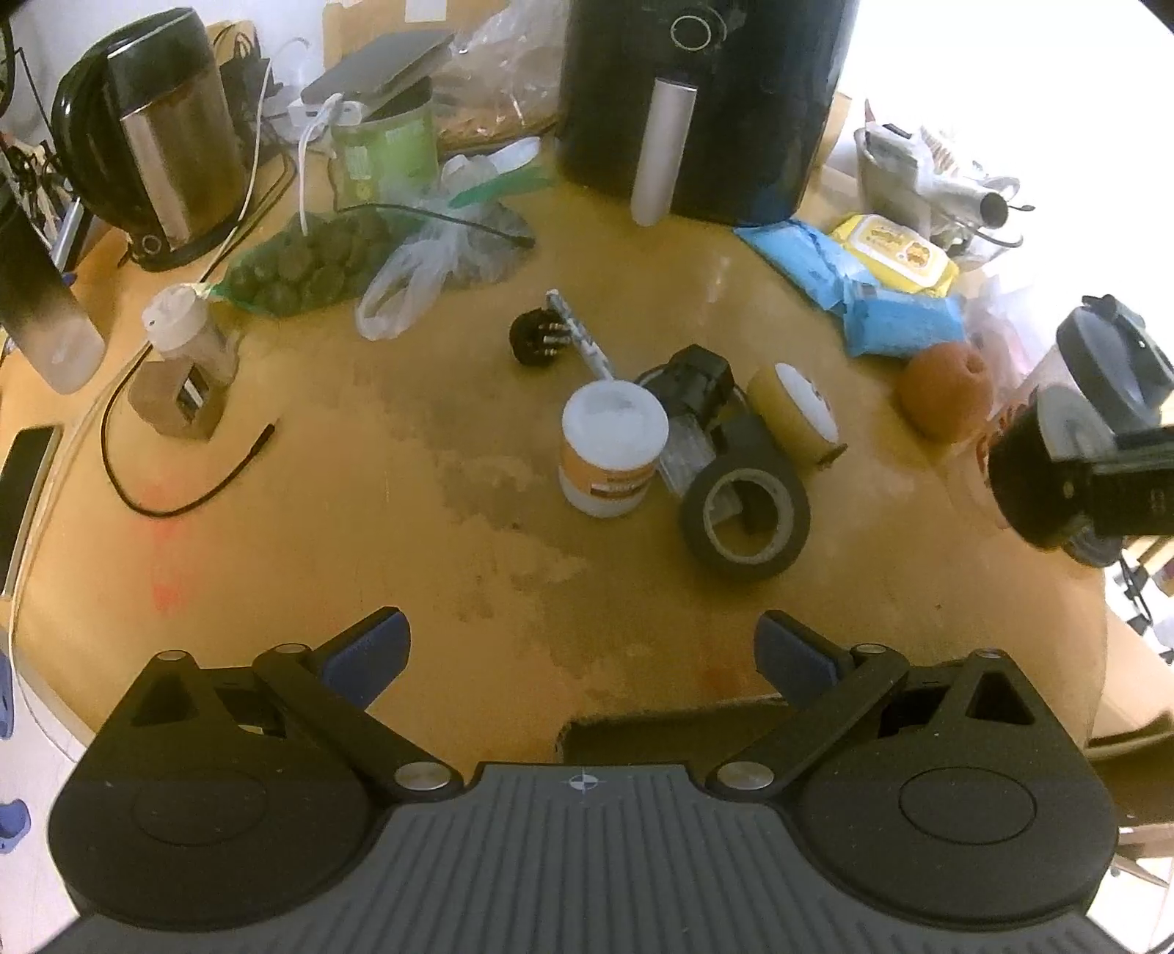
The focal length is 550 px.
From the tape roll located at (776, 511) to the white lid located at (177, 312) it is 399 millimetres.
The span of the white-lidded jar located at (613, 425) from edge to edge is 49 millimetres.
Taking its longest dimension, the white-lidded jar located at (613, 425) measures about 75 millimetres.
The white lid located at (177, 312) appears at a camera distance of 273 millimetres.
